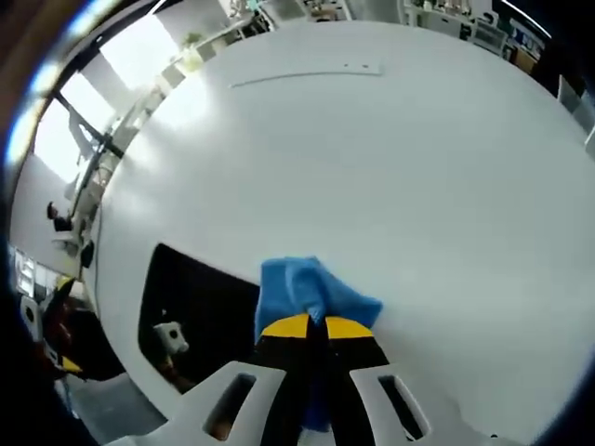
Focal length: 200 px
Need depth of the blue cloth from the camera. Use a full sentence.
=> From the viewpoint of this photo, the blue cloth is 11.5 cm away.
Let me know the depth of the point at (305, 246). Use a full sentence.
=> The z-distance from the camera to the point at (305, 246) is 15.6 cm.
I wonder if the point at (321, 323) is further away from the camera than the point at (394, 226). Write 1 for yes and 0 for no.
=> 0
